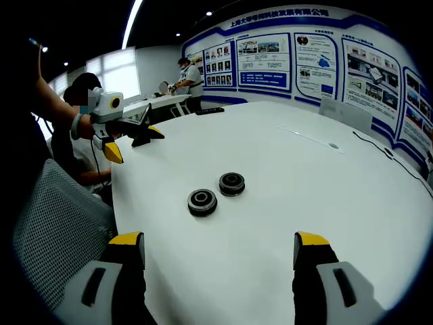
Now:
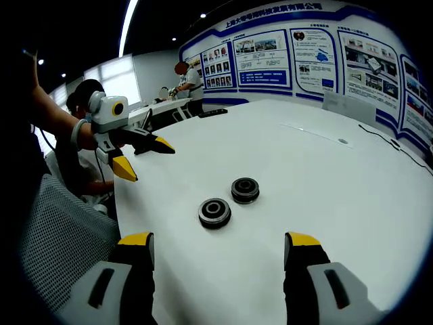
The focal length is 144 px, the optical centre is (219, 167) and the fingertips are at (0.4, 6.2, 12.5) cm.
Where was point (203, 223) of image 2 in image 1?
[191, 210]
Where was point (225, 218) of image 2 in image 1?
[211, 206]
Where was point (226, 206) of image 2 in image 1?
[213, 197]
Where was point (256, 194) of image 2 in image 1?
[241, 188]
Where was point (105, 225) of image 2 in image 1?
[102, 210]
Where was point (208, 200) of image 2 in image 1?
[197, 190]
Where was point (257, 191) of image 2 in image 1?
[242, 185]
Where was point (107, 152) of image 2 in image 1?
[101, 138]
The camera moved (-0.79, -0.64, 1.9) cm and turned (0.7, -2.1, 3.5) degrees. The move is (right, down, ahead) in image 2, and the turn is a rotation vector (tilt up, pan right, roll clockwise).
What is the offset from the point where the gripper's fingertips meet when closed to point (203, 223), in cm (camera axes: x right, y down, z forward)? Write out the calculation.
In image 1: (191, 210)
Lens distortion: small
With the camera's turn undone = (191, 210) rotated by (-0.7, 2.1, -3.5) degrees = (199, 213)
Shift in y = 213 - 223 = -10 px
Pixels from centre = 213 - 167 = 46 px
Depth = (focal length · move down - pixels from centre · move ahead) / shift = (144 · (-0.64) - 46 · 1.9) / (-10) = (-92.16 - 87.4) / (-10) = -179.56 / (-10) = 18.0 cm
Right of the camera ≈ -2.0 cm
Down from the camera ≈ 7.5 cm
From the fingertips = (right, down, depth) - fingertips = (-2.0, 7.5, 18.0) - (0.4, 6.2, 12.5) = (-2.4, 1.3, 5.5) cm
Between the fingers? no
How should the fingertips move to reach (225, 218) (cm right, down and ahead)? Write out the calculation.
In image 1: (211, 206)
Lens distortion: small
With the camera's turn undone = (211, 206) rotated by (-0.7, 2.1, -3.5) degrees = (219, 208)
Shift in y = 208 - 218 = -10 px
Pixels from centre = 208 - 167 = 41 px
Depth = (focal length · move down - pixels from centre · move ahead) / shift = (144 · (-0.64) - 41 · 1.9) / (-10) = (-92.16 - 77.9) / (-10) = -170.06 / (-10) = 17.0 cm
Right of the camera ≈ 0.8 cm
Down from the camera ≈ 6.3 cm
From the fingertips = (right, down, depth) - fingertips = (0.8, 6.3, 17.0) - (0.4, 6.2, 12.5) = (0.4, 0.1, 4.5) cm
Between the fingers? no
